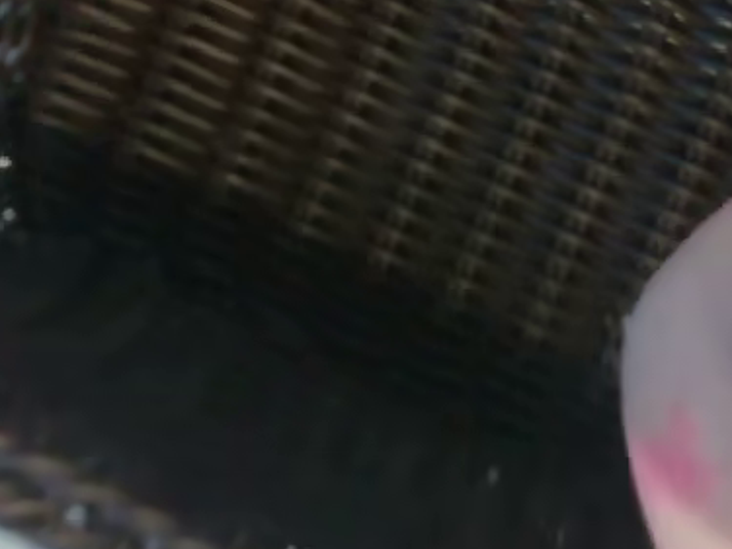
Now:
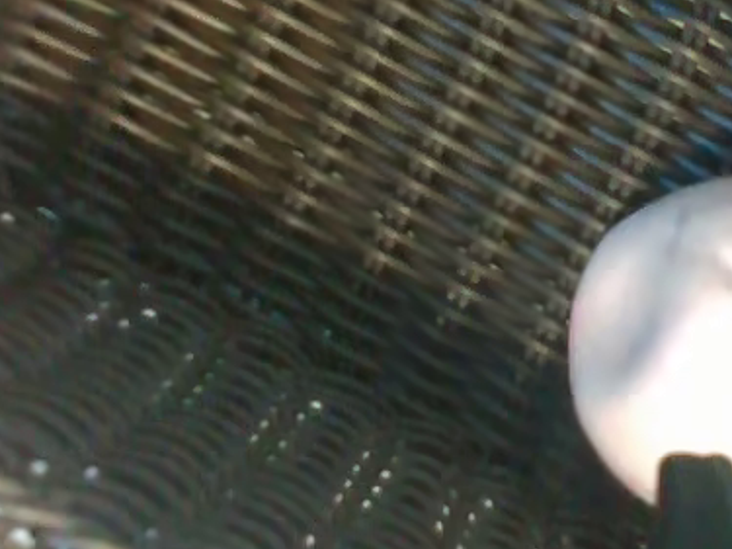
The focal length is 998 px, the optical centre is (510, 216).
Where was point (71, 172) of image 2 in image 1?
[103, 199]
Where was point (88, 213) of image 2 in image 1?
[120, 234]
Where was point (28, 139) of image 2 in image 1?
[64, 171]
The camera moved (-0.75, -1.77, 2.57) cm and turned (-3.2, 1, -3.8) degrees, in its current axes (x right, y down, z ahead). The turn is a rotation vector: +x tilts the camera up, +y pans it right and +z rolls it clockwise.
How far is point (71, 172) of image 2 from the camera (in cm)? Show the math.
Match in image 1: (103, 199)
Lens distortion: small
With the camera's turn undone = (103, 199) rotated by (3.2, -1, 3.8) degrees = (85, 115)
Parallax in y = 115 − 172 = -57 px
Pixels from centre = 115 − 216 = -101 px
Depth = (focal length × move down − pixels from centre × move ahead) / parallax = (998 × (-1.77) − (-101) × 2.57) / (-57) = (-1766.46 − (-259.57)) / (-57) = -1506.89 / (-57) = 26.4 cm
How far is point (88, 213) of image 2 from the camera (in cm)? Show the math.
Match in image 1: (120, 234)
Lens distortion: small
With the camera's turn undone = (120, 234) rotated by (3.2, -1, 3.8) degrees = (101, 152)
Parallax in y = 152 − 213 = -61 px
Pixels from centre = 152 − 216 = -64 px
Depth = (focal length × move down − pixels from centre × move ahead) / parallax = (998 × (-1.77) − (-64) × 2.57) / (-61) = (-1766.46 − (-164.48)) / (-61) = -1601.98 / (-61) = 26.3 cm
